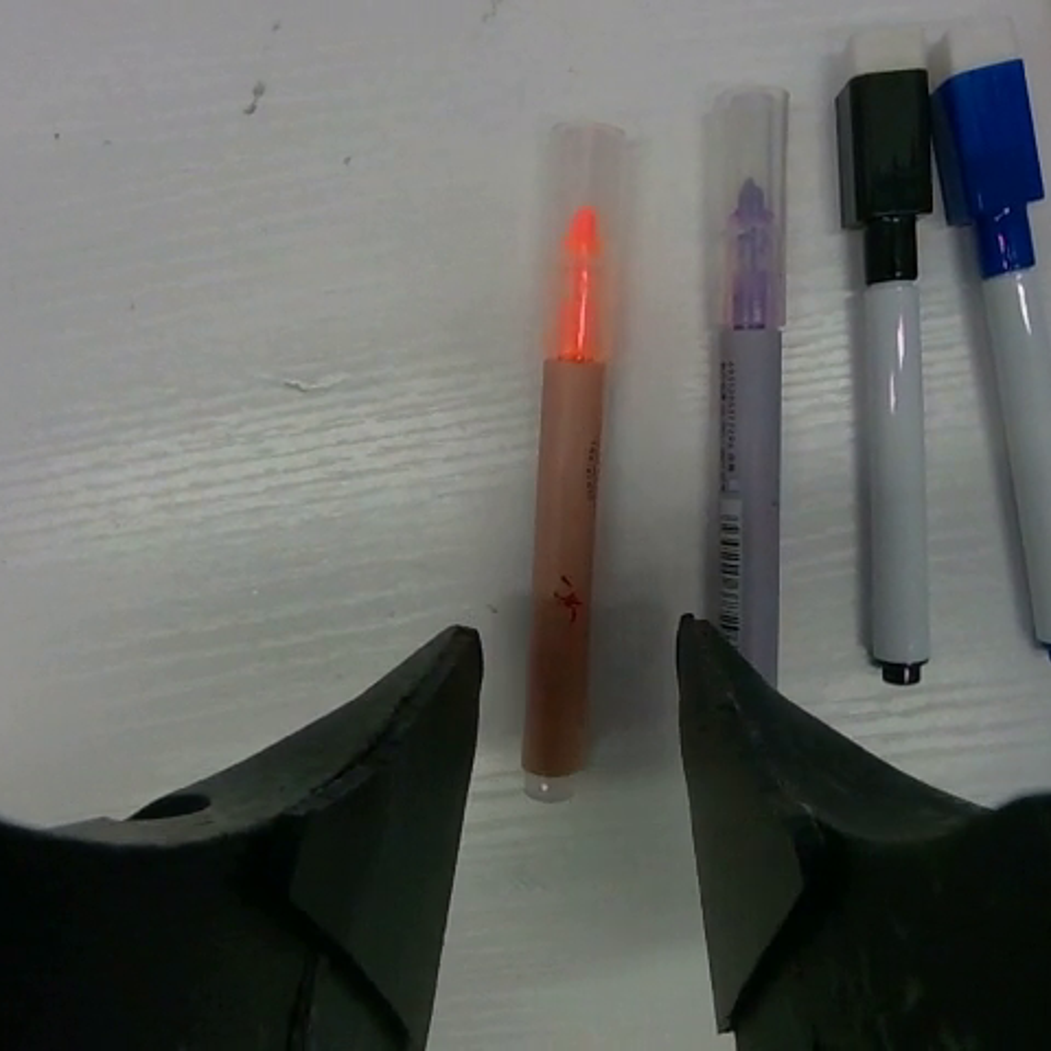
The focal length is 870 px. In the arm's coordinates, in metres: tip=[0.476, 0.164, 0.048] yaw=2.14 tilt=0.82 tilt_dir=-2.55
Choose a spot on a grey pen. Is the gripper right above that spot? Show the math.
Grey pen: pixel (745, 482)
Where the gripper would land: (581, 636)
Error right in the picture ≈ 0.029 m
Error up in the picture ≈ 0.027 m
Picture right, in the arm's axes = (cos(yaw), sin(yaw)) = (cos(2.14), sin(2.14)) = (-0.539, 0.842)
Picture up, in the arm's axes = (-sin(yaw), cos(yaw)) = (-0.842, -0.539)
Move = error right · picture right + error up · picture up = 0.029 · (-0.539, 0.842) + 0.027 · (-0.842, -0.539) = (-0.038, 0.010) m
Target = tip + move = (0.476, 0.164) + (-0.038, 0.010) = (0.438, 0.174) m
Length of the move = √((-0.038)² + 0.010²) = 0.039 m
Lined up (within 0.02 m)? 0.039 ≥ 0.02, so no
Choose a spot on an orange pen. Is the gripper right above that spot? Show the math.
Orange pen: pixel (566, 548)
Where the gripper would land: (581, 636)
Error right in the picture ≈ -0.002 m
Error up in the picture ≈ 0.015 m
Picture right, in the arm's axes = (cos(yaw), sin(yaw)) = (cos(2.14), sin(2.14)) = (-0.539, 0.842)
Picture up, in the arm's axes = (-sin(yaw), cos(yaw)) = (-0.842, -0.539)
Move = error right · picture right + error up · picture up = -0.002 · (-0.539, 0.842) + 0.015 · (-0.842, -0.539) = (-0.012, -0.010) m
Target = tip + move = (0.476, 0.164) + (-0.012, -0.010) = (0.464, 0.154) m
Length of the move = √((-0.012)² + (-0.010)²) = 0.016 m
Lined up (within 0.02 m)? 0.016 < 0.02, so yes
